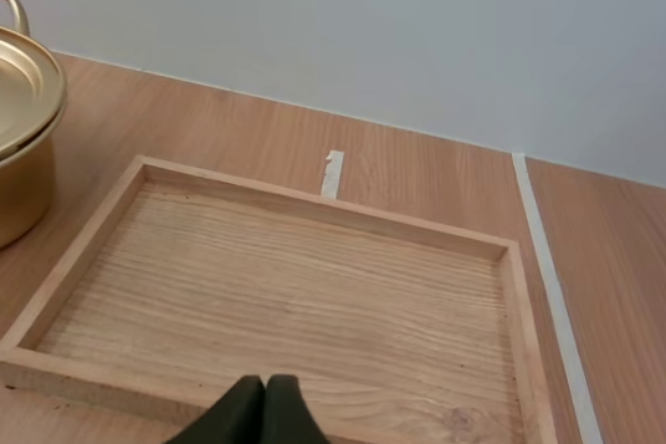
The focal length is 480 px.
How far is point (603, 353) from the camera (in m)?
0.302
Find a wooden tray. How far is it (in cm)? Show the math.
Pixel: (201, 279)
Edge pixels: (54, 266), (543, 375)
Apparent size = √((543 - 54)² + (375 - 266)²) = 501 px
True size ≈ 26.3 cm
Distance from the camera = focal length × true size / apparent size = 480 × 26.3 / 501 = 25.2 cm
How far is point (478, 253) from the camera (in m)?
0.327
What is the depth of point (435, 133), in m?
0.444
